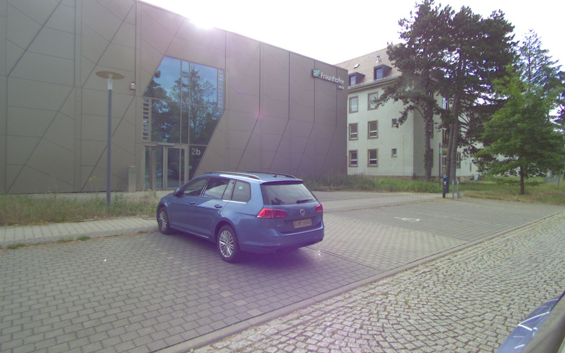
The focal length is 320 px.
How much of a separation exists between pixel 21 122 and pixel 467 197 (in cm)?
2293

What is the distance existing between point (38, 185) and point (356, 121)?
3532cm

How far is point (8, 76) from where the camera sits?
13.1 meters

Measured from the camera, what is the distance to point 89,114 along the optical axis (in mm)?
15164

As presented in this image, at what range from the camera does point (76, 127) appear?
14809mm

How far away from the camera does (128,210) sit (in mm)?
9347

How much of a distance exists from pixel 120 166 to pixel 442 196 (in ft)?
58.7

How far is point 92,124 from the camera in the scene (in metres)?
15.3

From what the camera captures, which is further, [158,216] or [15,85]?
[15,85]

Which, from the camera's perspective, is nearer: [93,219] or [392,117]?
[93,219]

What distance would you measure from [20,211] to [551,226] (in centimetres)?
1460

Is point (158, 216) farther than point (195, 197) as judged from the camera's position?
Yes

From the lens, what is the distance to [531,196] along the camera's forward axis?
18.4m

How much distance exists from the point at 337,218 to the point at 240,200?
5.22 meters

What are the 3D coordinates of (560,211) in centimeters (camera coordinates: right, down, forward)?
(1140, 139, 1350)

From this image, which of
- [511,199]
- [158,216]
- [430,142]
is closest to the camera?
[158,216]

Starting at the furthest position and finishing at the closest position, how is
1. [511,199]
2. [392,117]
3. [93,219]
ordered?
[392,117] → [511,199] → [93,219]

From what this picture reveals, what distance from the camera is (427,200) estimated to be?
54.3ft

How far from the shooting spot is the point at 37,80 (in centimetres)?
1382

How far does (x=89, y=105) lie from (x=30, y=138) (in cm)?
285

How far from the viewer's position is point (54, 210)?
8371mm

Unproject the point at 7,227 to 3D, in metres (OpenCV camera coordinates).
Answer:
(-6.45, 1.16, 7.29)

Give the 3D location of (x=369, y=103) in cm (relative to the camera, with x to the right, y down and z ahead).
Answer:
(1091, -885, 4028)
